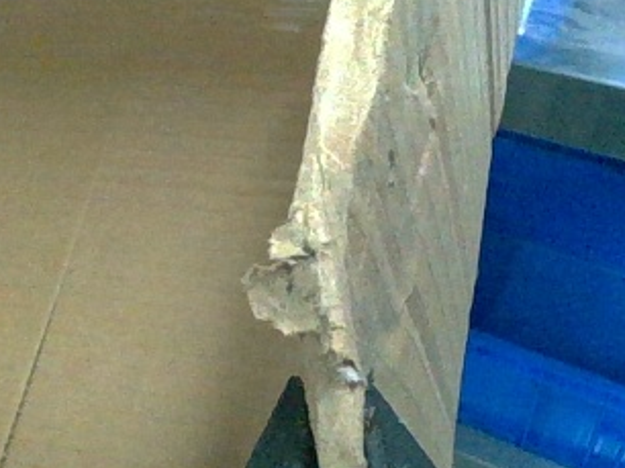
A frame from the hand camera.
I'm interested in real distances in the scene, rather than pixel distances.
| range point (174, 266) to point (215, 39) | 108 millimetres |
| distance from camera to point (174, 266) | 313 millimetres |
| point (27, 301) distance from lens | 317 millimetres |
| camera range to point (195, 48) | 358 millimetres |
